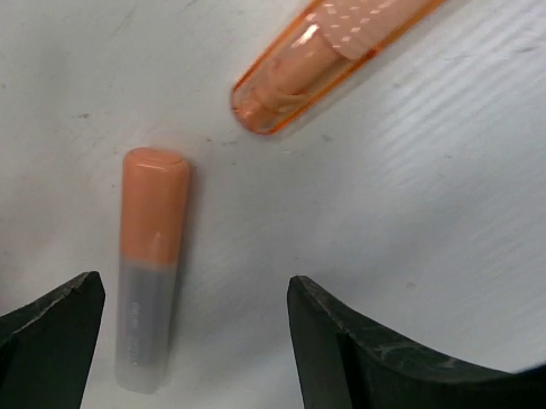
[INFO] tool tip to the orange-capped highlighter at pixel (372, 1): 10.0 centimetres
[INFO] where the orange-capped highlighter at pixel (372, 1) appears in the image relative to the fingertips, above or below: above
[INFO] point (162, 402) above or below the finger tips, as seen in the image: below
